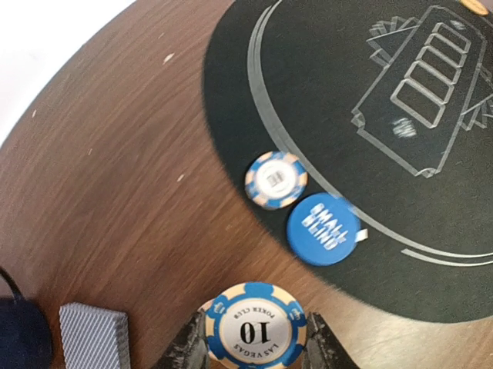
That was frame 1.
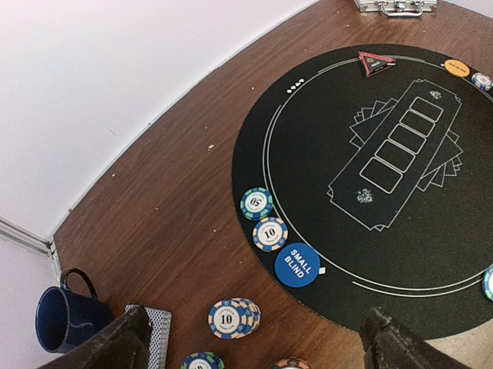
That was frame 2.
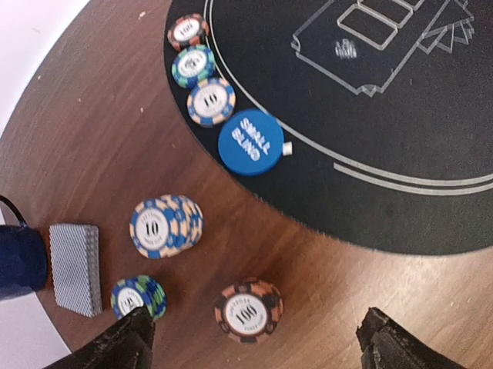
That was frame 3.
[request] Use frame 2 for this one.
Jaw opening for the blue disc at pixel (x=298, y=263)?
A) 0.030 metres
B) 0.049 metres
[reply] B
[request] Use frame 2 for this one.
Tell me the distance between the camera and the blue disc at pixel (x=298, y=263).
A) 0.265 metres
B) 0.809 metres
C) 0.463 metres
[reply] A
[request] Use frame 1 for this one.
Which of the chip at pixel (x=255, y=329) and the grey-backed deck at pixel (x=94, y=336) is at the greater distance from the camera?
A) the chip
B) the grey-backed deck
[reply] B
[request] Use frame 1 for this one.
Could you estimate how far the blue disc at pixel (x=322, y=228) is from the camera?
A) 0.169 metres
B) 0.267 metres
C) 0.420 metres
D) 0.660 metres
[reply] A
